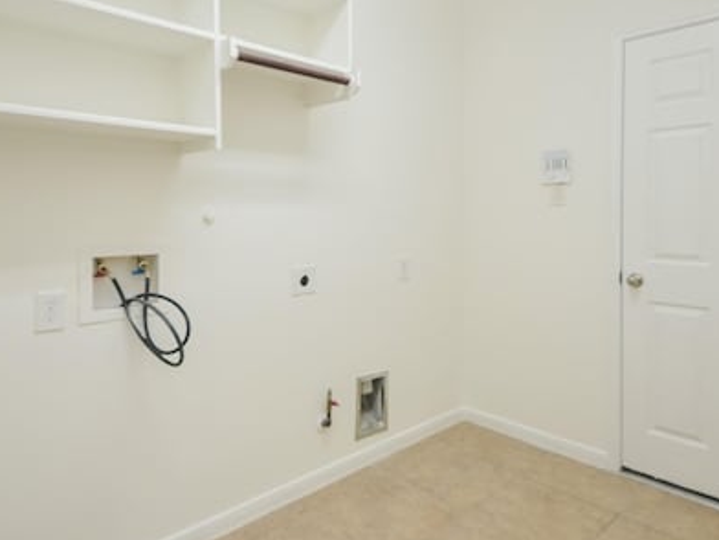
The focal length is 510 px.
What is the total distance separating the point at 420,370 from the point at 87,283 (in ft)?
6.20

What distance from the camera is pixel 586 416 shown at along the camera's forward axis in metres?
2.75

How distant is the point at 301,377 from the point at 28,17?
171 centimetres

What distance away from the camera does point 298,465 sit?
2.43 metres

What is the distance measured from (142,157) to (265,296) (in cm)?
76

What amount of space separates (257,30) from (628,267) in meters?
2.06

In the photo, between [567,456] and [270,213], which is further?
[567,456]

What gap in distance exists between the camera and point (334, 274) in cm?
252

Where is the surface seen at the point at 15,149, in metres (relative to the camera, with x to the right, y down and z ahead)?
(-1.06, -0.37, 1.57)

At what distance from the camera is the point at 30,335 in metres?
1.65

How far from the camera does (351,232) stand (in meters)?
2.58

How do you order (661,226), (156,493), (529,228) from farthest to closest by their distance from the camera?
1. (529,228)
2. (661,226)
3. (156,493)

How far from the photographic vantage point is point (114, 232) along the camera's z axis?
1791 mm

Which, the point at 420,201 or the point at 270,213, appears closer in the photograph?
the point at 270,213

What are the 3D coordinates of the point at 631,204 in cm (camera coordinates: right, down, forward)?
(134, -32, 249)

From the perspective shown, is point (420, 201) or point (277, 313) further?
point (420, 201)

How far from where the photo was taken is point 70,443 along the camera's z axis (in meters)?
1.76

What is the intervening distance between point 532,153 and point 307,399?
1.80 metres

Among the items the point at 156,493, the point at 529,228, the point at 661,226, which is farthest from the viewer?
the point at 529,228

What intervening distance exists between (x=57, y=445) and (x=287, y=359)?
929 mm

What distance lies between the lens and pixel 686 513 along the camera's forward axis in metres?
2.29

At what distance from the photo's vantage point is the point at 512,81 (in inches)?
114

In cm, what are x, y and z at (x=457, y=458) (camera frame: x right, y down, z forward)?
(53, 100, 281)
